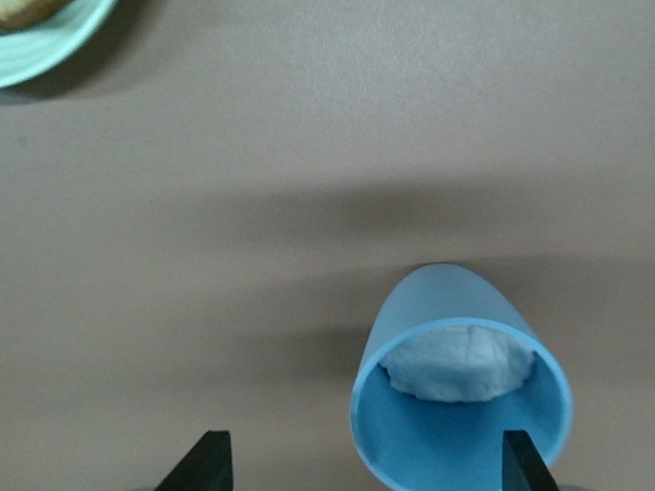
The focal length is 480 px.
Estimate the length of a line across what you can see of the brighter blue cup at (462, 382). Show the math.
Real size ≈ 8.3 cm
Edge pixels: (363, 461), (530, 329)
Size in the image = √((530 - 363)² + (461 - 329)²) = 213 px
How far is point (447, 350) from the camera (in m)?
0.24
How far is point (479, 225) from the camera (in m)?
0.26
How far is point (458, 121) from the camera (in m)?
0.24
